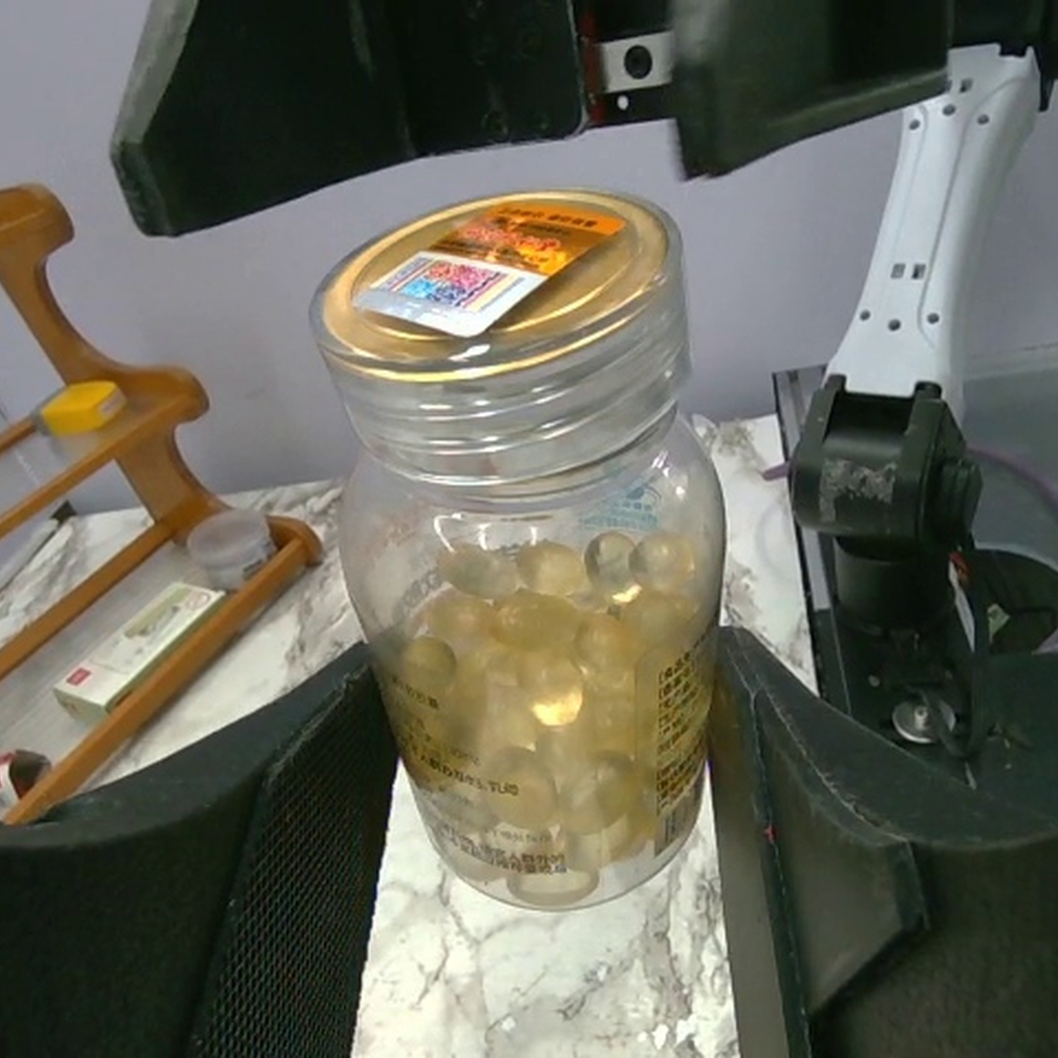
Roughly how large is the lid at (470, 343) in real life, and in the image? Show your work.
Real size: about 3.5 cm
Opposite edges: (329, 364), (684, 313)
Size in pixels = sqrt((684 - 329)^2 + (364 - 313)^2) = 359 px
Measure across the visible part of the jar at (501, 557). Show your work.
Real size: about 4.7 cm
Opposite edges: (347, 583), (723, 521)
Size in pixels = sqrt((723 - 347)^2 + (583 - 521)^2) = 381 px
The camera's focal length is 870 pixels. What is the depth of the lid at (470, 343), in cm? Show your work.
Distance from the camera = focal length * real size / size in pixels = 870 * 3.5 / 359 = 8.5 cm
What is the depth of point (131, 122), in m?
0.11
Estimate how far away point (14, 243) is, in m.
0.57
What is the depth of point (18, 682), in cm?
64.2
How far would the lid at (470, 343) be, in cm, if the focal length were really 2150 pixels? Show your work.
Distance from the camera = focal length * real size / size in pixels = 2150 * 3.5 / 359 = 21.0 cm
